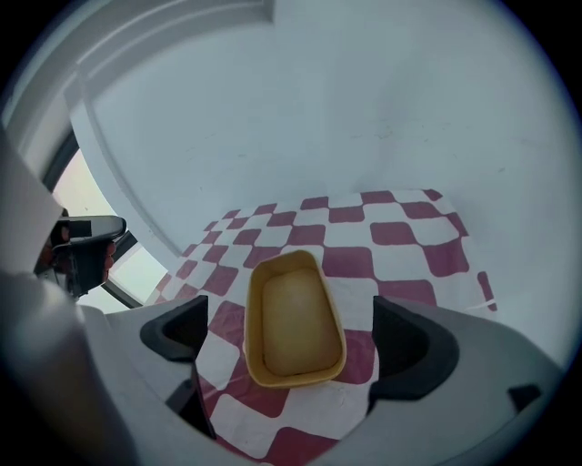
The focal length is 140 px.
1. So which is further, the container at (294, 319) or point (255, 132)?
point (255, 132)
2. Give me the depth of the red-and-white chequered cloth at (400, 231).
approximately 223mm
3. Distance between point (255, 132) and point (405, 288) please
approximately 710mm
4. Distance of point (308, 217) from the lens?
approximately 353mm
5. Figure out the depth difference between point (306, 136) and the closer point (405, 288)
approximately 447mm
